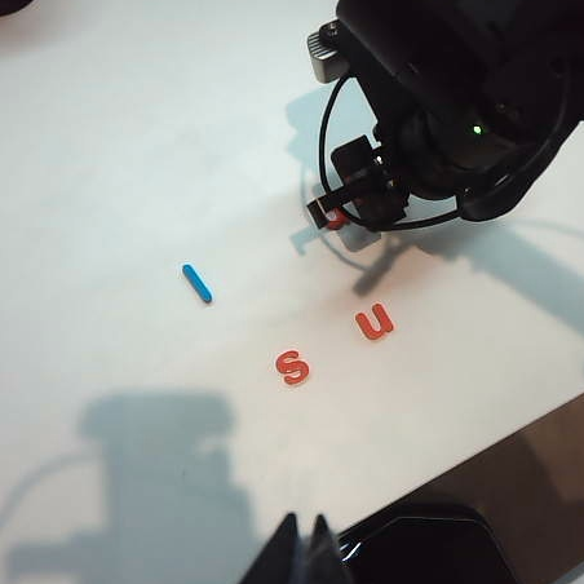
How far do I shift left or right to line up with the hooked orange-red letter at (x=291, y=367)?
(a) left 4.4 centimeters
(b) right 4.4 centimeters
-> (a)
Depth estimate for the hooked orange-red letter at (x=291, y=367), please.
(a) 22.3 centimeters
(b) 42.0 centimeters
-> (b)
